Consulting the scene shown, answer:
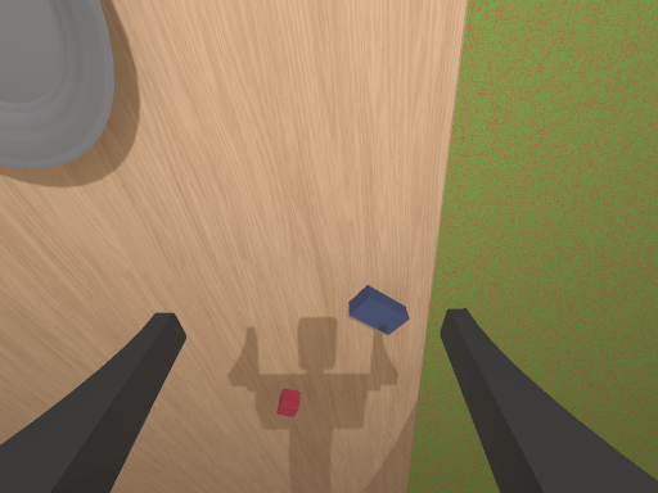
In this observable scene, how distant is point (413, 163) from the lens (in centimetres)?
19.1

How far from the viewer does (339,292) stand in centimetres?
26.3

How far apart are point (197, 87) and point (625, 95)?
1276mm

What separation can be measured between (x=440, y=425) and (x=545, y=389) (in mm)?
815

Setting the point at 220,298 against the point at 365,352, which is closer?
the point at 220,298

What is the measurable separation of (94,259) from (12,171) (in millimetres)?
85

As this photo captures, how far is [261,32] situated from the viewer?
0.494 feet

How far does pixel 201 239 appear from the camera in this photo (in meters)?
0.229

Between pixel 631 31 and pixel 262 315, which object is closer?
pixel 262 315

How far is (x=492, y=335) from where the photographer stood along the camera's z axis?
149.3 cm

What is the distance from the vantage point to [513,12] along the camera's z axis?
724 millimetres

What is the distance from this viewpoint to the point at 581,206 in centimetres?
104.4

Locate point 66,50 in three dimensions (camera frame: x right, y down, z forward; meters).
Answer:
(-0.151, -0.113, 0.151)

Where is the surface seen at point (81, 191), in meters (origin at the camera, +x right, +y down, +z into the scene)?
(-0.194, -0.043, 0.206)

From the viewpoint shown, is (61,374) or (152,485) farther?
(152,485)

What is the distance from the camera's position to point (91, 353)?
12.77 inches

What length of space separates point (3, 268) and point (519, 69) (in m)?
1.183

